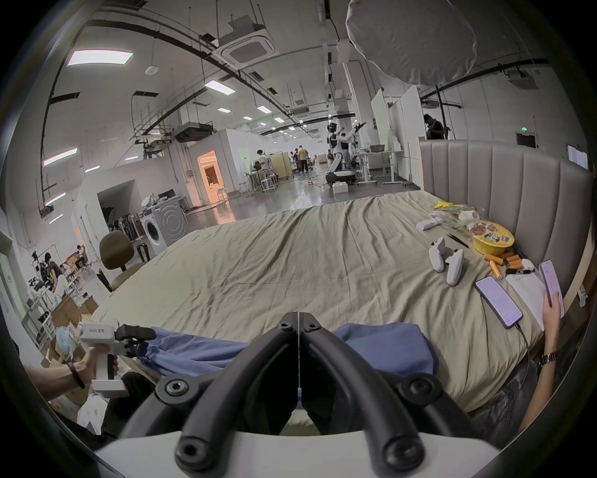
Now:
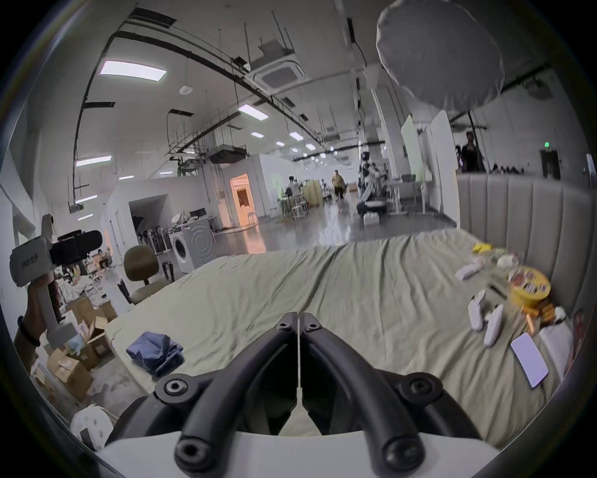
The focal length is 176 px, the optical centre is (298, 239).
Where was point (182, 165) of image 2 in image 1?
[148, 148]
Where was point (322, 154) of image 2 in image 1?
[291, 127]
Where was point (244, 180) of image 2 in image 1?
[212, 157]
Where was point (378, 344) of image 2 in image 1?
[342, 283]
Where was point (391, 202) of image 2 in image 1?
[360, 172]
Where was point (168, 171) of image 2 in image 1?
[134, 156]
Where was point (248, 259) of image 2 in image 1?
[219, 228]
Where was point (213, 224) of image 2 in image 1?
[183, 204]
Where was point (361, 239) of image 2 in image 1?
[328, 203]
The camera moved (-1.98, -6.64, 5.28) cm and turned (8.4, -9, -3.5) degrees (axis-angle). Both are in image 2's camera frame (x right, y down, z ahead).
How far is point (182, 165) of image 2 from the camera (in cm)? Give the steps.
Match in image 1: (148, 148)
Lens distortion: too large to triangulate
Depth by eye ≈ 602.1 cm
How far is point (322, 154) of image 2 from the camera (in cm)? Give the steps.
Match in image 1: (291, 127)
Lens distortion: too large to triangulate
Depth by eye ≈ 687.7 cm
